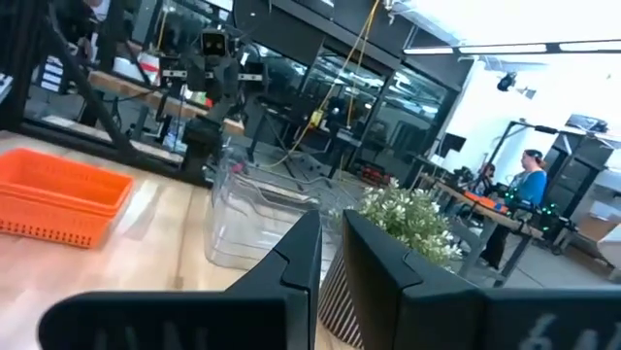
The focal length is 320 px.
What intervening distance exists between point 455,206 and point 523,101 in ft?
5.932

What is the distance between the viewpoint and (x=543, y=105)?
3929 millimetres

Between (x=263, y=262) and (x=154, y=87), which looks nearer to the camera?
(x=263, y=262)

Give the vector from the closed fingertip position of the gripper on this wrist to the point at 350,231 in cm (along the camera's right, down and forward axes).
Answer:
(0.2, -0.1, -1.7)

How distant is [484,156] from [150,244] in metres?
4.414

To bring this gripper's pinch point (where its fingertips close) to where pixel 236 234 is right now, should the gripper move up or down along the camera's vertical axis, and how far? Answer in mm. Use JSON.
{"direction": "down", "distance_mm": 74}

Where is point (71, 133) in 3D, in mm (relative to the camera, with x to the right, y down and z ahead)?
(-497, -82, 658)

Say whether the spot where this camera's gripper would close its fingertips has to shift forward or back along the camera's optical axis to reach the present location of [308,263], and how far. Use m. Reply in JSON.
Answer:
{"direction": "back", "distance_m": 0.041}

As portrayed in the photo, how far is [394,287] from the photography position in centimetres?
6.2

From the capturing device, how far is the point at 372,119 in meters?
4.605

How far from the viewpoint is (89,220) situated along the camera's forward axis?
0.378 m

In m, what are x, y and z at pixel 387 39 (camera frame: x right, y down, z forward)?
(1.111, -1.856, 4.395)

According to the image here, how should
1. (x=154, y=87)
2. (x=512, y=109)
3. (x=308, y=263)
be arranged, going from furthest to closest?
(x=512, y=109) > (x=154, y=87) > (x=308, y=263)

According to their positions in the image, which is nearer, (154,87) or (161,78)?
(161,78)

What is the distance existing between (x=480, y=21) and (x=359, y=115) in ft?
5.971

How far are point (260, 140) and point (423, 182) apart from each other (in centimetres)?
206.2

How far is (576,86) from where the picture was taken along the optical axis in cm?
374.6

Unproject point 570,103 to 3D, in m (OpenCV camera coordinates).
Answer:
(3.173, -0.835, 3.785)

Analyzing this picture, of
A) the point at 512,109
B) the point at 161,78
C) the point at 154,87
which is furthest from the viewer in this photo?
the point at 512,109

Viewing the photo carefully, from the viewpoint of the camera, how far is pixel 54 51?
0.592 metres

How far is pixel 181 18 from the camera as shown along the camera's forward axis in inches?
133.85

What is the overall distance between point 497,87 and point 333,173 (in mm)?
2510

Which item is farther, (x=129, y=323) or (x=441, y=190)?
(x=441, y=190)

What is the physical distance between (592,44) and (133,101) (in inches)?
128.30

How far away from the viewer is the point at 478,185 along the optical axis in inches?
141.41

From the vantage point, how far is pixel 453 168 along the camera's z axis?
377.7 cm

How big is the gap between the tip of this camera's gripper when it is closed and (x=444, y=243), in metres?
0.351
